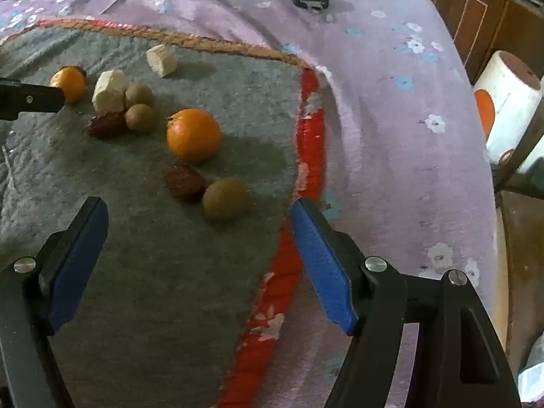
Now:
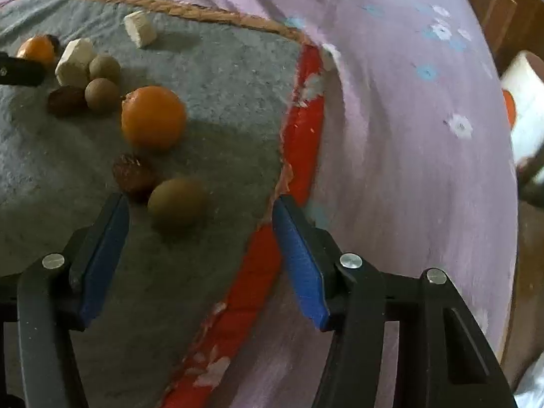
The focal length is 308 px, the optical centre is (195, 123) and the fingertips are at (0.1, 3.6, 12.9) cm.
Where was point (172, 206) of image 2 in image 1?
[225, 200]
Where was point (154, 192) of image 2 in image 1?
[206, 193]
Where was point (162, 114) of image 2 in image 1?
[203, 131]
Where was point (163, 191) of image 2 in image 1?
[215, 189]
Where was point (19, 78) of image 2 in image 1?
[44, 105]
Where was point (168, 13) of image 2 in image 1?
[181, 45]
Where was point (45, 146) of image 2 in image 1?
[92, 165]
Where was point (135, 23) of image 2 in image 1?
[159, 55]
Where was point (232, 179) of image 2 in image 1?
[262, 179]
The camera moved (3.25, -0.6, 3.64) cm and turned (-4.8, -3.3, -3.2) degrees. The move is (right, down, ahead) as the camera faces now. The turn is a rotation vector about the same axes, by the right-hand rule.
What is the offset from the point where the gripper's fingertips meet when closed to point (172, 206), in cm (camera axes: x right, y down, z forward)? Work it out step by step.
Same point in image 1: (225, 200)
Lens distortion: small
Corrected for the turn = (225, 200) rotated by (4.8, 3.3, 3.2) degrees = (239, 176)
Parallax in x = 239 - 172 = 67 px
Pixels from centre = 239 - 195 = 44 px
Depth = (focal length * move right - pixels from centre * move ahead) / parallax = (308 * 3.25 - 44 * 3.64) / 67 = (1001 - 160.16) / 67 = 840.84 / 67 = 12.5 cm
Right of the camera = (x - centre x) * depth / focal length = (172 - 195) * 12.5 / 308 = -0.9 cm
Down from the camera = (y - centre y) * depth / focal length = (206 - 123) * 12.5 / 308 = 3.4 cm
From the fingertips = (right, down, depth) - fingertips = (-0.9, 3.4, 12.5) - (0.1, 3.6, 12.9) = (-1.0, -0.2, -0.4) cm
Between the fingers? yes
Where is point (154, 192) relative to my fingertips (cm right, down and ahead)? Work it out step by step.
Same point in image 1: (206, 193)
Lens distortion: small
Corrected for the turn = (206, 193) rotated by (4.8, 3.3, 3.2) degrees = (220, 167)
Parallax in x = 220 - 154 = 66 px
Pixels from centre = 220 - 195 = 25 px
Depth = (focal length * move right - pixels from centre * move ahead) / parallax = (308 * 3.25 - 25 * 3.64) / 66 = (1001 - 91) / 66 = 910 / 66 = 13.8 cm
Right of the camera = (x - centre x) * depth / focal length = (154 - 195) * 13.8 / 308 = -1.8 cm
Down from the camera = (y - centre y) * depth / focal length = (192 - 123) * 13.8 / 308 = 3.1 cm
From the fingertips = (right, down, depth) - fingertips = (-1.8, 3.1, 13.8) - (0.1, 3.6, 12.9) = (-1.9, -0.5, 0.9) cm
Between the fingers? maybe
